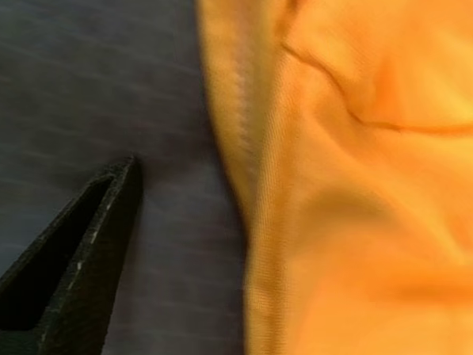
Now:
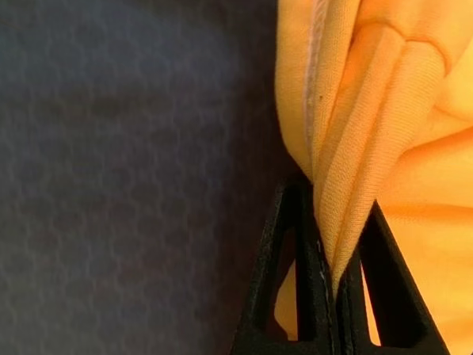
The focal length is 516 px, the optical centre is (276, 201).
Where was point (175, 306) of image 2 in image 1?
out of view
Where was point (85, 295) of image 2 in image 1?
out of view
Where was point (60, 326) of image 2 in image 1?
out of view
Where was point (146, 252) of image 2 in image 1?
out of view
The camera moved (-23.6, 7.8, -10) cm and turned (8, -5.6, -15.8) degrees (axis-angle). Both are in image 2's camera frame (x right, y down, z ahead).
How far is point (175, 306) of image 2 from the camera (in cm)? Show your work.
Same point in image 1: out of view, so can't triangulate
Depth by eye ~ 14.1 cm
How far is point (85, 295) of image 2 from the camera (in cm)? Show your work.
Same point in image 1: out of view, so can't triangulate
Depth by eye ~ 13.1 cm
